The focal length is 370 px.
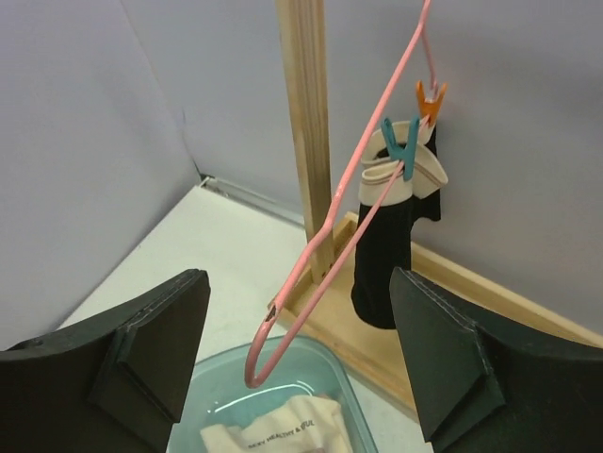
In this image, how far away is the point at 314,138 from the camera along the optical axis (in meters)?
0.414

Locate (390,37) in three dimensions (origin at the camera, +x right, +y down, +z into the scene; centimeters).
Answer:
(10.2, -21.0, 41.2)

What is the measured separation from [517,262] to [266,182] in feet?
1.549

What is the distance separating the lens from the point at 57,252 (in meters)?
0.621

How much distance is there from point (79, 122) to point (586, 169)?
0.692 meters

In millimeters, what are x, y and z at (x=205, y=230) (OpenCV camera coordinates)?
(-192, 11, 759)

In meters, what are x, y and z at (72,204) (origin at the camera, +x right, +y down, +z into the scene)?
(-0.380, -0.035, 0.615)

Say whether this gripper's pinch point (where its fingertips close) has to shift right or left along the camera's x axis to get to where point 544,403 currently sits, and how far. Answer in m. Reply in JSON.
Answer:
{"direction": "right", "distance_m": 0.041}

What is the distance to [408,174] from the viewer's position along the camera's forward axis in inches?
14.41

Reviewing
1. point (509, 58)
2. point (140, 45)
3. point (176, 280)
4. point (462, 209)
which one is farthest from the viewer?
point (140, 45)

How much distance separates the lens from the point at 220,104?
0.647m

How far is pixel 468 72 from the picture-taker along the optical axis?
15.53 inches

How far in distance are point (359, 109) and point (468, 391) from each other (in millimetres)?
472

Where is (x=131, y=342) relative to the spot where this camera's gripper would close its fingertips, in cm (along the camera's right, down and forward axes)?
(-3.4, 0.7, -6.8)

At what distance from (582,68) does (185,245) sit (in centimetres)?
66.2

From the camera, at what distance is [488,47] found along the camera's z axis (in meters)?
0.367

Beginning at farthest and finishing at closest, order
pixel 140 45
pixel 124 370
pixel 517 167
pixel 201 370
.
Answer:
pixel 140 45, pixel 201 370, pixel 517 167, pixel 124 370

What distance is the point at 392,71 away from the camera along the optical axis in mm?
441

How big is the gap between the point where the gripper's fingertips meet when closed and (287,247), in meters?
0.568

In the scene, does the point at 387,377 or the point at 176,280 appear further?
the point at 387,377

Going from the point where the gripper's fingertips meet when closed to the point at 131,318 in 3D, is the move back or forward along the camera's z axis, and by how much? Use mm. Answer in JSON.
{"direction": "back", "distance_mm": 60}

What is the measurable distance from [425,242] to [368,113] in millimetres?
257

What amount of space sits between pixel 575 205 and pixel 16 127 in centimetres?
73.1

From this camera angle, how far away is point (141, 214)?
758 millimetres

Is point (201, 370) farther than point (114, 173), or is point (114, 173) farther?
point (114, 173)

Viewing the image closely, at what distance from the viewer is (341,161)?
0.609 metres

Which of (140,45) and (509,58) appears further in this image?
(140,45)
